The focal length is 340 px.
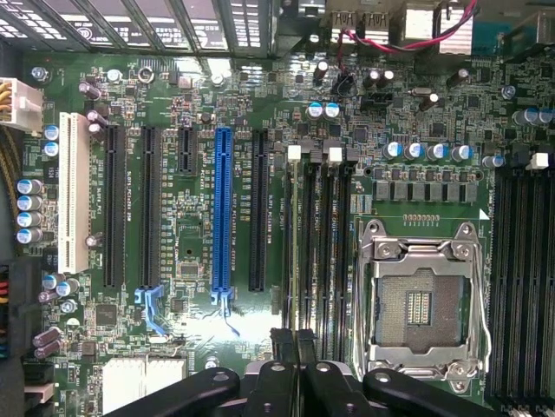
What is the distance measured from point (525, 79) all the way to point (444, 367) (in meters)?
0.18

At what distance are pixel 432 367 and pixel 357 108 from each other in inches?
6.34

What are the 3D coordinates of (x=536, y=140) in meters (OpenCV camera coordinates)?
(0.159, -0.044, 0.207)

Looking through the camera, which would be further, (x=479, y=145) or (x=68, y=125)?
(x=479, y=145)

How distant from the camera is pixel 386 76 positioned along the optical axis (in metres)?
0.19

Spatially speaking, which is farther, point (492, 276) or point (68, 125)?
point (492, 276)

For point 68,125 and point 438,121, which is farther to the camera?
point 438,121

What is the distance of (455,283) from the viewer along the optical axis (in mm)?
204

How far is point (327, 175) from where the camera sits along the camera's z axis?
0.20m

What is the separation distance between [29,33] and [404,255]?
0.24 m

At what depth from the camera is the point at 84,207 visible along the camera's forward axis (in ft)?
0.64

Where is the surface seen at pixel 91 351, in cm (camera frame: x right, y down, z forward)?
(-11.0, 8.2, 20.1)

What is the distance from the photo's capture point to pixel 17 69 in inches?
7.63

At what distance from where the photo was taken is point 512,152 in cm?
20.5

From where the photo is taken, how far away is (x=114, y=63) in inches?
7.75

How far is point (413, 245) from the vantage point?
202 millimetres

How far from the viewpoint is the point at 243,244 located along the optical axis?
0.20m

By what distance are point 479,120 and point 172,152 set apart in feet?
0.61

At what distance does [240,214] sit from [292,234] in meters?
0.03

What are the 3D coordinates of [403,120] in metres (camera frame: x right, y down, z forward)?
(0.076, -0.055, 0.203)

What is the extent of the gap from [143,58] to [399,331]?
0.22 m
